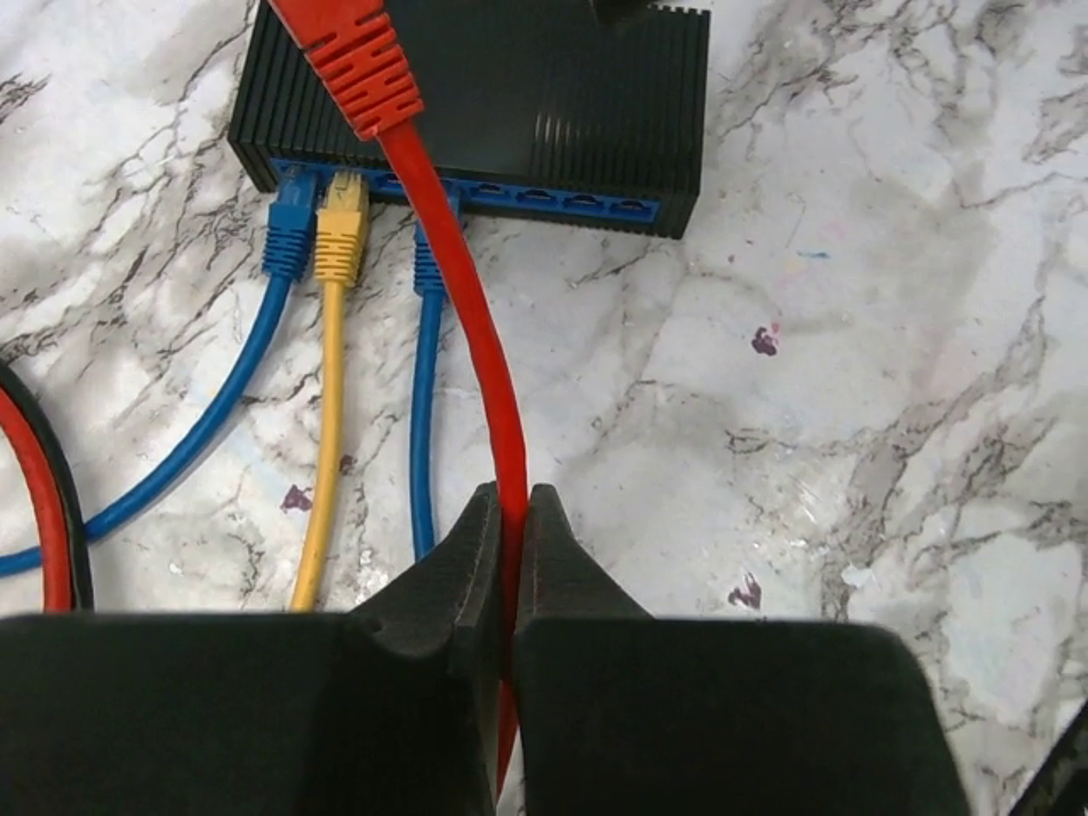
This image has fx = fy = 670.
So how far is the yellow plug at column 342, row 220 from the black ribbed box at column 549, row 101? I need it in cm. No need to be exact.
Answer: 7 centimetres.
Would you say the yellow plug at column 342, row 220 is wider than 2.5 centimetres? Write 1 for yes and 0 for no.
Answer: 0
Give me a length estimate for the yellow plug at column 342, row 220. I need it in cm. No need to be exact.
Answer: 3 centimetres.
camera to the black ribbed box distance pls
I need it in cm. No need to be exact.
Answer: 20 centimetres.
How far is the yellow plug at column 342, row 220 from where the picture was taken? I need it in cm. No need to be exact.
Answer: 20 centimetres.
